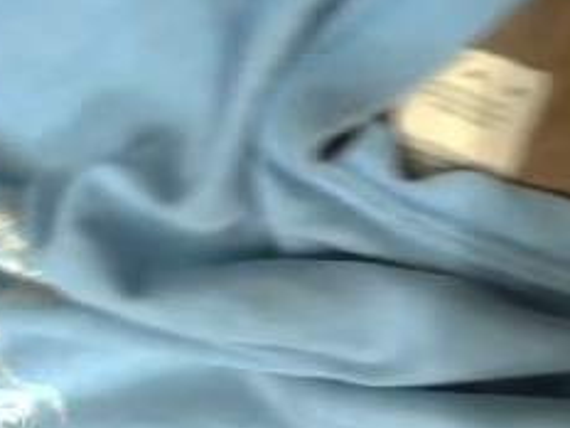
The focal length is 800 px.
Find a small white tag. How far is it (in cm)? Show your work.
Position in the image: (470, 114)
Opposite edges: (412, 94), (530, 137)
Apparent span = sqrt((530 - 412)^2 + (137 - 94)^2) = 126 px
Real span ≈ 2.5 cm
Distance = focal length * real span / apparent span = 800 * 2.5 / 126 = 15.9 cm
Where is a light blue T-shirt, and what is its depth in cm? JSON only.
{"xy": [42, 274], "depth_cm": 21.5}
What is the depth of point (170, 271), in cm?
19.7
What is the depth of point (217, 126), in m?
0.179
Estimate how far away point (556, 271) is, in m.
0.169
